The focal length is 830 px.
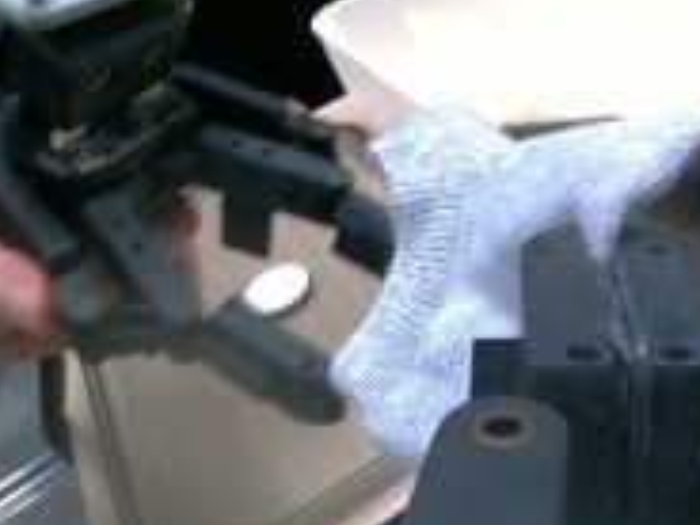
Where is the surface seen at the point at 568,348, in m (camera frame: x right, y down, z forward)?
(0.021, 0.008, 0.078)

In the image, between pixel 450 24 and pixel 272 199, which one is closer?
pixel 272 199

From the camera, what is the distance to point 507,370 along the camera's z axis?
8.4 centimetres

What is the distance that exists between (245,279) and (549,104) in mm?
196

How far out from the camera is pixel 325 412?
22.2 centimetres

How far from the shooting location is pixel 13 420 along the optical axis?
1652mm

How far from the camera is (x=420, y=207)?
147 millimetres

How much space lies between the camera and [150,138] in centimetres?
26.0

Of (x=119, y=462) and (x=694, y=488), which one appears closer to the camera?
(x=694, y=488)

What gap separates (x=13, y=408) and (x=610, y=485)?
1737 mm

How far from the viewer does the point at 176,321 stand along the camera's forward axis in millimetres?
222

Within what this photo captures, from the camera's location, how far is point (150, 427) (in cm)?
40.8

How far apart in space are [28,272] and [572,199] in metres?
0.188

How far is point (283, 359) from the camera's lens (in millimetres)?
216

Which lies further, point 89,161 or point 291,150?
point 291,150

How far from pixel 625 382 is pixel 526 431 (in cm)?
1.8

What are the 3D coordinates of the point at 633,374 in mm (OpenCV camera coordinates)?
(28, 11, 79)

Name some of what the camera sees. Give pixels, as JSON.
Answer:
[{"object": "sock", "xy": [462, 252]}]
